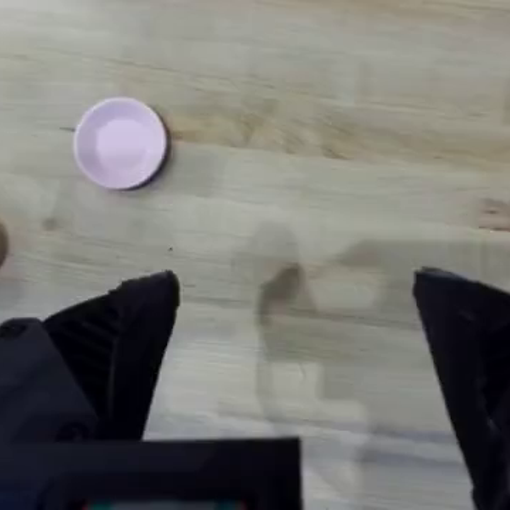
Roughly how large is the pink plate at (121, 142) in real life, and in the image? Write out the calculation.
Real size ≈ 8.0 cm
Edge pixels: (74, 143), (167, 143)
Size in the image = 167 - 74 = 93 px
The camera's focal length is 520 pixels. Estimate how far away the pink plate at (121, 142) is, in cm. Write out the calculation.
Distance = focal length × real size / size in the image = 520 × 8.0 / 93 = 44.7 cm
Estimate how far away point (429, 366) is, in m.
0.429
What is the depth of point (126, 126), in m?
0.447
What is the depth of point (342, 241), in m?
0.438
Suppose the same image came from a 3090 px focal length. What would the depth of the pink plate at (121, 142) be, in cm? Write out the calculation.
Distance = focal length × real size / size in the image = 3090 × 8.0 / 93 = 265.8 cm
